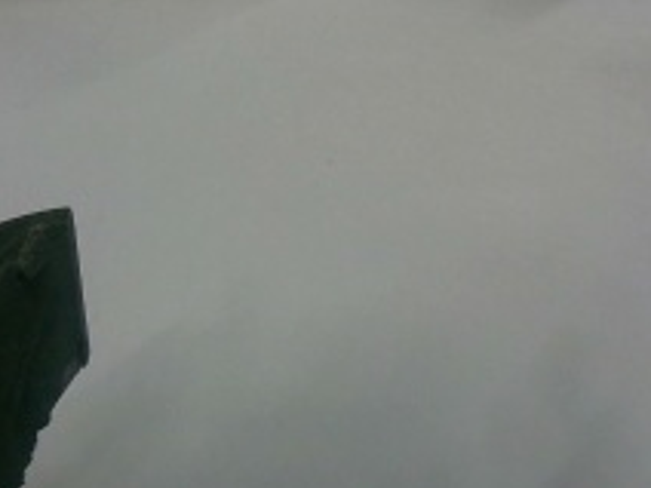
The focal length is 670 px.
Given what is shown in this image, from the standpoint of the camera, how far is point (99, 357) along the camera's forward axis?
0.167m

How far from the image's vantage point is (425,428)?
0.156 meters

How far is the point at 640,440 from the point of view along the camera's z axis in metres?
0.154

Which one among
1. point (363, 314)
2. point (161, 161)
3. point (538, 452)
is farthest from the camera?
point (161, 161)

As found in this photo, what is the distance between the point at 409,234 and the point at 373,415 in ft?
0.189

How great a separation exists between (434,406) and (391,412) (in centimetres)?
1.0

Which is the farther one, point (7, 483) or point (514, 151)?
point (514, 151)

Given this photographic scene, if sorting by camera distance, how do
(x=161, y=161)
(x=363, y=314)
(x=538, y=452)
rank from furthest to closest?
(x=161, y=161) → (x=363, y=314) → (x=538, y=452)

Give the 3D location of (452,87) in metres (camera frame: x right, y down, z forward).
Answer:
(0.047, -0.057, 0.239)

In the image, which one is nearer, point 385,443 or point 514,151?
point 385,443

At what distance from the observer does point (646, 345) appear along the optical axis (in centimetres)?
17.0

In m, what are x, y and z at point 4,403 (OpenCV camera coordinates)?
(-0.034, 0.017, 0.072)

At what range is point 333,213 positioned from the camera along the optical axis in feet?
0.650

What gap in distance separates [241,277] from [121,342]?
0.035 metres

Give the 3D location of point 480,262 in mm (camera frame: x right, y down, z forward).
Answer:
(44, 5, 187)

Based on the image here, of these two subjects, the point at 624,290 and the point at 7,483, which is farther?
the point at 624,290

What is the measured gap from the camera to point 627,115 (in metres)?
0.231

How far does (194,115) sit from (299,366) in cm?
10.4

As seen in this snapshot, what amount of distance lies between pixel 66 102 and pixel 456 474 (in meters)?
0.176

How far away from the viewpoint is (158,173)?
20.8 centimetres

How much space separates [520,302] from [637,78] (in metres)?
0.122

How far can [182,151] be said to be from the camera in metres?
0.215

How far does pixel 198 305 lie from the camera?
177 millimetres
